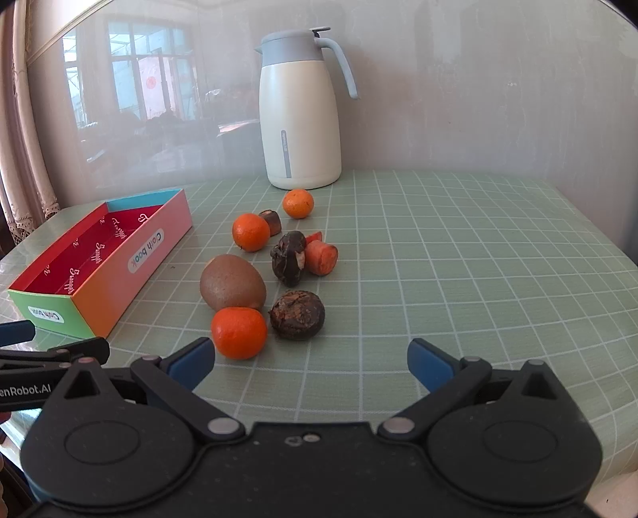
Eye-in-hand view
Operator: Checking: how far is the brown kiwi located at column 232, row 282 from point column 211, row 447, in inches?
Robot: about 7.1 in
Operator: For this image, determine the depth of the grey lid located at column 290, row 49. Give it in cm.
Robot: about 35.1 cm
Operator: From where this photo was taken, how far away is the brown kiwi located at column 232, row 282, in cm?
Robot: about 22.1 cm
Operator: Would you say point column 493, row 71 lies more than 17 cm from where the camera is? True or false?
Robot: true
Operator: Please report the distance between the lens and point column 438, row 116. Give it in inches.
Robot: about 18.7 in
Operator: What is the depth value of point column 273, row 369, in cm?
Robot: about 19.8 cm
